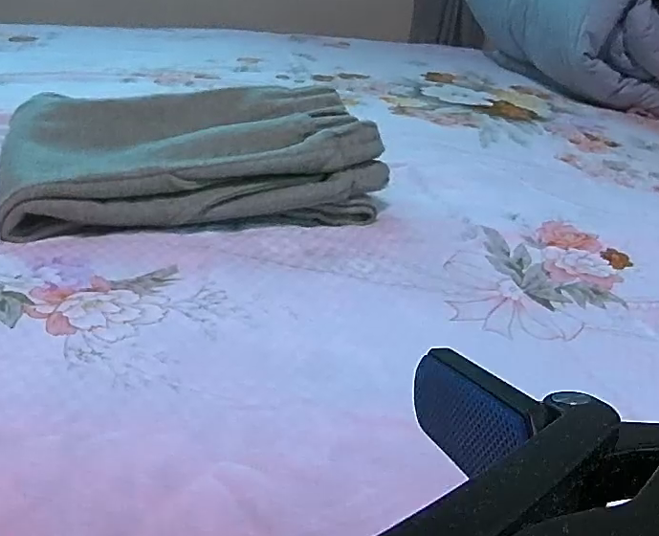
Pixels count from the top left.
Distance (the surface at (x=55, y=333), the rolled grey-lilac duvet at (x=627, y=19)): 106.4 cm
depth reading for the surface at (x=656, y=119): 113.3 cm
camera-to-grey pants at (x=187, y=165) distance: 49.4 cm
